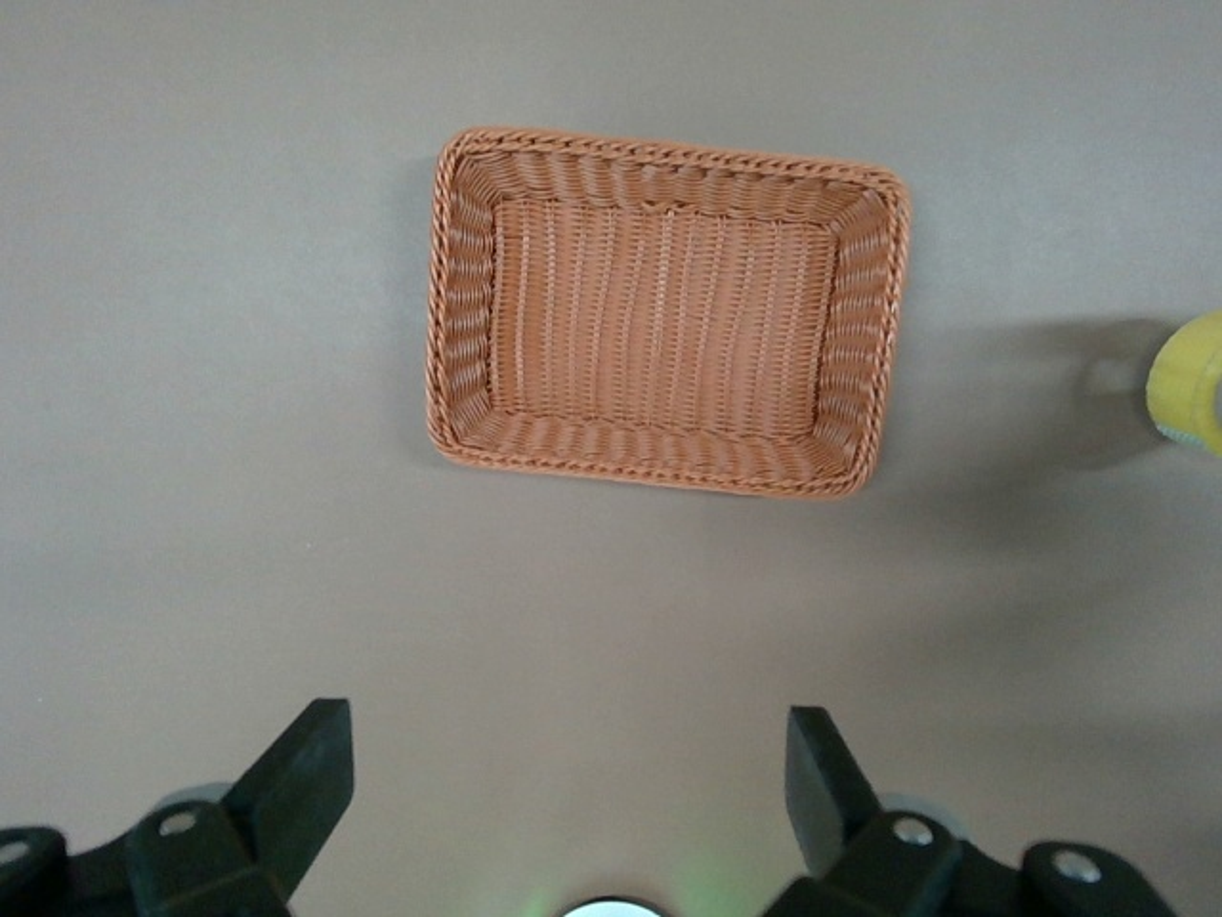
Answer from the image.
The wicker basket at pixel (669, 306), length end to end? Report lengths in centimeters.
around 34.7 cm
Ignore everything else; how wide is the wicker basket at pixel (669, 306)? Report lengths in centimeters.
24.8 cm
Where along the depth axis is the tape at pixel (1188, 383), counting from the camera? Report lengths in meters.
The tape at pixel (1188, 383) sits about 0.551 m away.
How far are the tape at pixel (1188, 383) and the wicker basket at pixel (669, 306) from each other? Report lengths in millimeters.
Looks like 396 mm.
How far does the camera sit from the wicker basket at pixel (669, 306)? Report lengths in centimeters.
Roughly 60.4 cm from the viewpoint.
